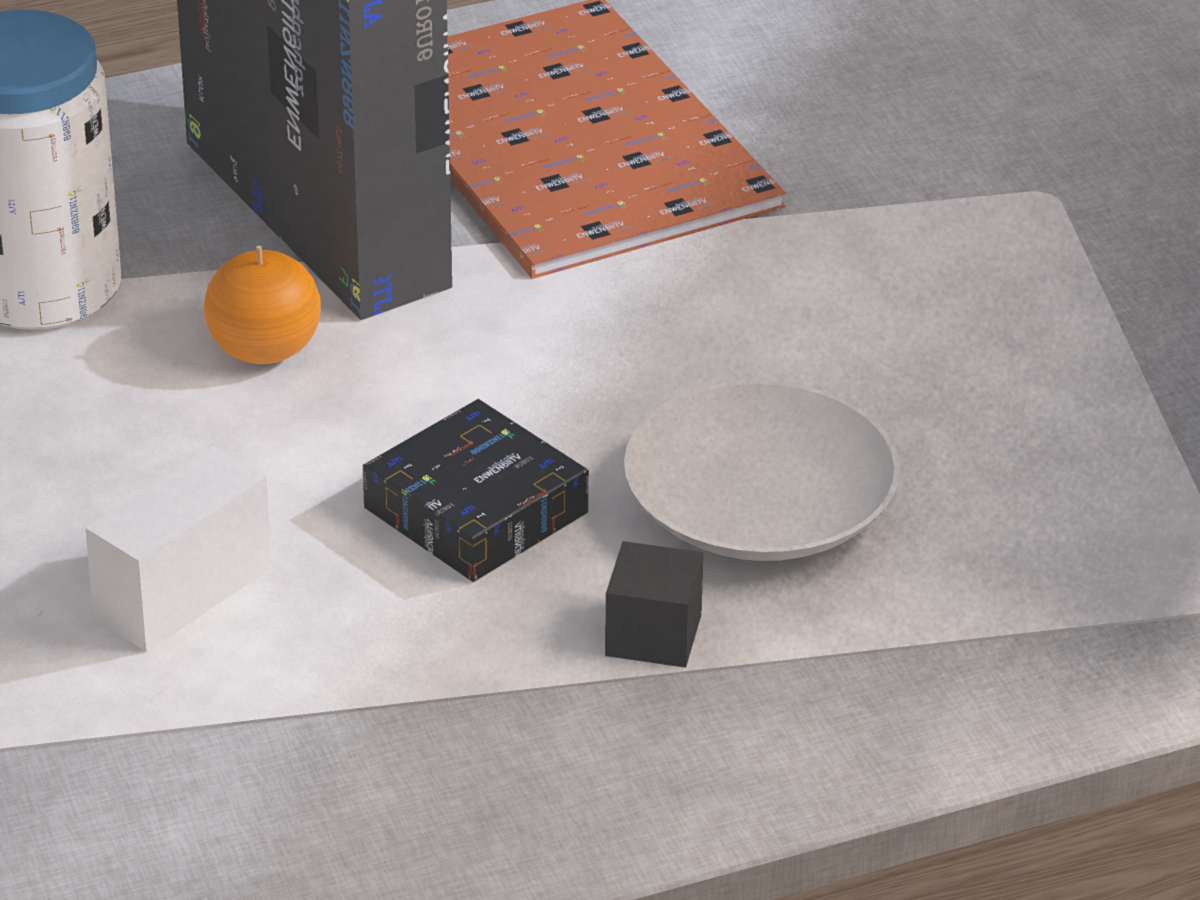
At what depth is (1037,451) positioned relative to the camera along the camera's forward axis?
1981 millimetres

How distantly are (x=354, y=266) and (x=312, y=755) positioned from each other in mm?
338

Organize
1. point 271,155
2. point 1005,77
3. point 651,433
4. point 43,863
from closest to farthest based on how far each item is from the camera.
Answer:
point 43,863, point 651,433, point 271,155, point 1005,77

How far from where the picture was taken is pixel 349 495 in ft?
6.40

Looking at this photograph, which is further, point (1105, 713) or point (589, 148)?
point (589, 148)

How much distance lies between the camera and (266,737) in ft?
5.95

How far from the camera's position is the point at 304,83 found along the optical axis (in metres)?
2.02

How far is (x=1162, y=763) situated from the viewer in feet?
5.96

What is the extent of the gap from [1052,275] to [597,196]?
0.25 meters

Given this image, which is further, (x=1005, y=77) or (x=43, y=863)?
(x=1005, y=77)

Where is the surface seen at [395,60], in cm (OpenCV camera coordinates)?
(-10.3, -19.6, 198.0)

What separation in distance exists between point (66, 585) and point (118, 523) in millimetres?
68

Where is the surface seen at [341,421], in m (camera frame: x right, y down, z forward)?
(-0.131, -0.014, 1.997)

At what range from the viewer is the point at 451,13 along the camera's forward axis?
2.31 metres

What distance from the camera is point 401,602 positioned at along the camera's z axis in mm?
1886

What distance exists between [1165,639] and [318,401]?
1.474ft

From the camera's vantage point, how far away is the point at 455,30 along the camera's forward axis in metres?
2.29
